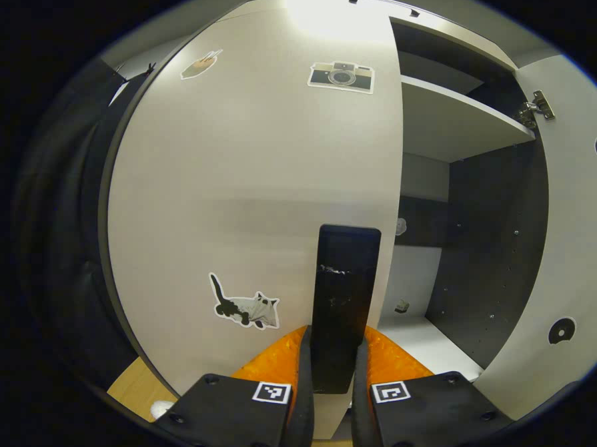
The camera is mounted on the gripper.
[request] Camera-wise, the spot at (444, 332) or the spot at (262, 283), which is closer?
[reply] The spot at (262, 283).
[request] Based on this photo, what's the distance between the spot at (277, 220) and the spot at (489, 219)? No need to be exact.
[reply] ~36 centimeters.
[request] How far away from the viewer does the spot at (342, 358) sit? No need to be exact.
[reply] ~10 centimeters.
[request] Give the depth of the spot at (489, 219) relative to the camera. No need to be exact.
[reply] ~26 centimeters.
[request] Between the spot at (277, 220) and the spot at (400, 352), which is nearer the lens?
[reply] The spot at (400, 352).
